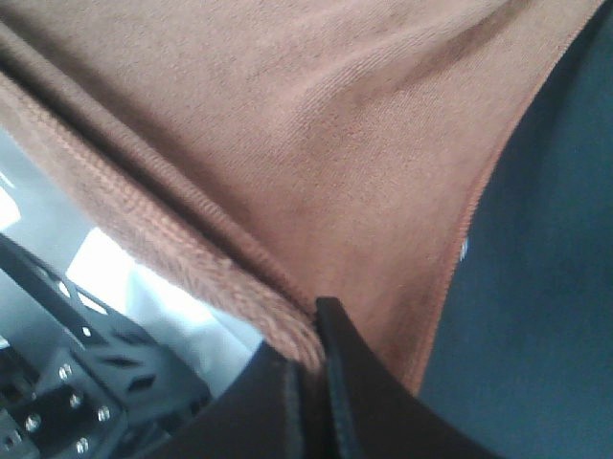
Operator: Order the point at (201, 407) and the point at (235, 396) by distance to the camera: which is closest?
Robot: The point at (235, 396).
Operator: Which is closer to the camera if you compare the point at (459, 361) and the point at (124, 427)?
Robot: The point at (459, 361).
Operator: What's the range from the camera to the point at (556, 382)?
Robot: Roughly 0.308 m.
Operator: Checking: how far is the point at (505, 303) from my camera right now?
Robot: Roughly 0.316 m.
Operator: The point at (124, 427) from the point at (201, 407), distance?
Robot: Roughly 0.180 m.
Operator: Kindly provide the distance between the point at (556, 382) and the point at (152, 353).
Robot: Roughly 0.412 m.
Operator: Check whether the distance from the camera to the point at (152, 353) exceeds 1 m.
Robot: Nope.
